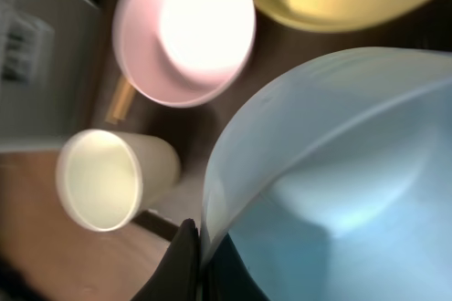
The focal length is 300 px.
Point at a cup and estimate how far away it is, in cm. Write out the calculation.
Position in the image: (119, 168)
Opposite edges: (111, 229), (122, 132)
Apparent span = √((122 - 111)² + (229 - 132)²) = 98 px
Physical span ≈ 7.3 cm
Distance from the camera = focal length × physical span / apparent span = 300 × 7.3 / 98 = 22.3 cm
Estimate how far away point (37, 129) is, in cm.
30.0
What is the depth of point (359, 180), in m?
0.14
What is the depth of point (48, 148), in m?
0.33
